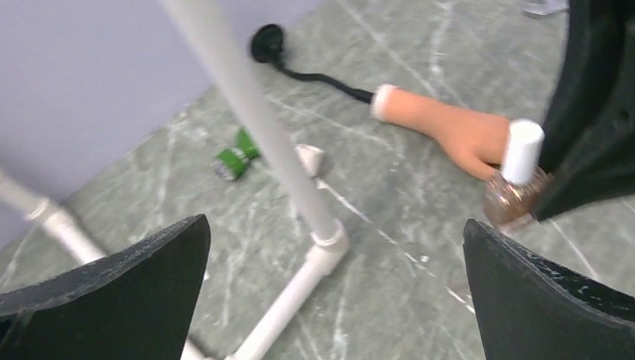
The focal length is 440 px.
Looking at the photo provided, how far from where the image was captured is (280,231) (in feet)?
1.745

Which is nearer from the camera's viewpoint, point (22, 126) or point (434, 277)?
point (434, 277)

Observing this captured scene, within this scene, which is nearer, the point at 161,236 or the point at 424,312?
the point at 161,236

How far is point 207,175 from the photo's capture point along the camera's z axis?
2.012ft

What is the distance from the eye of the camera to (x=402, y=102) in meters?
0.532

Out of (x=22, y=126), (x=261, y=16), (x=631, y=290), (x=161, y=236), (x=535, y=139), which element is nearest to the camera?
(x=161, y=236)

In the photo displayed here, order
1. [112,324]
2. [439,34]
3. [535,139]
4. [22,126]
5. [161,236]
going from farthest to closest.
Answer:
[439,34] → [22,126] → [535,139] → [161,236] → [112,324]

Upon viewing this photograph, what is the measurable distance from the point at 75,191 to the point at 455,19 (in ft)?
2.044

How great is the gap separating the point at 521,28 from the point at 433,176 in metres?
0.277

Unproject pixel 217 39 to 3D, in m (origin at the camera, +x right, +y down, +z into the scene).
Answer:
(-0.056, -0.079, 0.250)

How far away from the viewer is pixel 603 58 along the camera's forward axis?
0.195 meters

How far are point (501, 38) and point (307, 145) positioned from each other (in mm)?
321

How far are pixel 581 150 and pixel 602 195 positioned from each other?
0.034m

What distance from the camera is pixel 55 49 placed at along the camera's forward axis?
1.829 ft

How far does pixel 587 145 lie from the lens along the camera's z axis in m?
0.197

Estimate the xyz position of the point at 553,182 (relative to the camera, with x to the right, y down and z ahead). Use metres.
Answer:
(0.124, 0.001, 0.218)

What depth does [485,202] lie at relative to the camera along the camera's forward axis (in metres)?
0.247

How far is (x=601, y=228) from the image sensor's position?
1.391 feet

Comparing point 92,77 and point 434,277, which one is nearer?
point 434,277

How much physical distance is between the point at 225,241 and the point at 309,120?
0.201 metres

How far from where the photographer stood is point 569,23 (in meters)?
0.197

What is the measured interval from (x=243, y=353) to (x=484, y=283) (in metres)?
0.363

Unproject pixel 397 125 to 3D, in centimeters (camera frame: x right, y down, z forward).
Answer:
(10.7, -7.2, 56.7)
